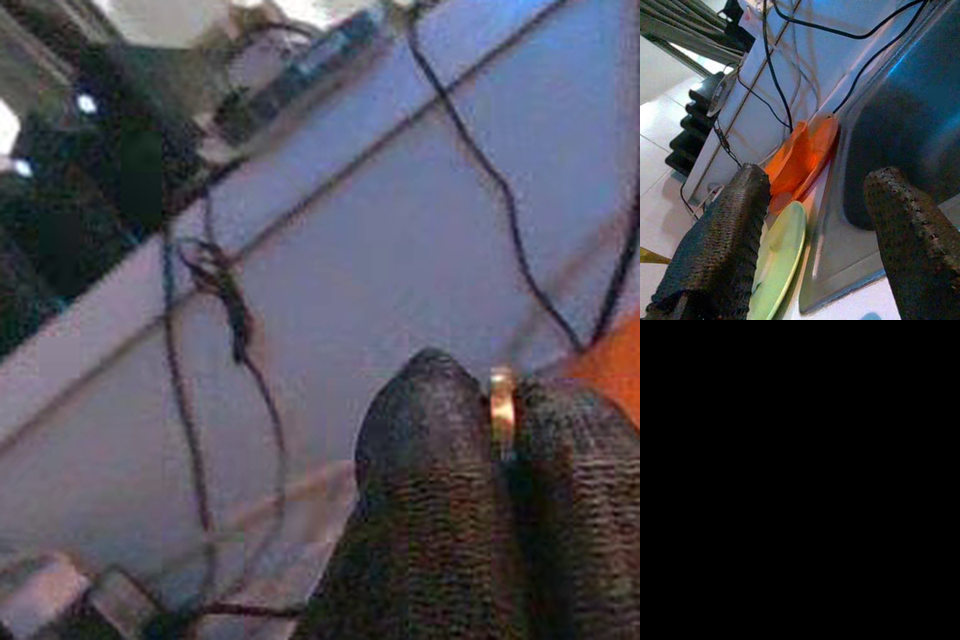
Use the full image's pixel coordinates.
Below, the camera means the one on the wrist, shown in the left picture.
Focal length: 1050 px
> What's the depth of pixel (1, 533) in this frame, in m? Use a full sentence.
The range from the camera to pixel (1, 533) is 0.661 m.
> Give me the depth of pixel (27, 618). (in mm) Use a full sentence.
Relative to the camera, pixel (27, 618) sits at a depth of 567 mm.
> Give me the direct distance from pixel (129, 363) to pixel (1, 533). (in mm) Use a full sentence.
Pixel (1, 533) lies at a distance from pixel (129, 363) of about 152 mm.
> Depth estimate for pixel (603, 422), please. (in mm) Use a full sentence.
The estimated depth of pixel (603, 422) from the camera is 82 mm.
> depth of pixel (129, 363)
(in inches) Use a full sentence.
The range from the camera to pixel (129, 363) is 23.7 in.
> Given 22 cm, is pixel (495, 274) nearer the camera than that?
no
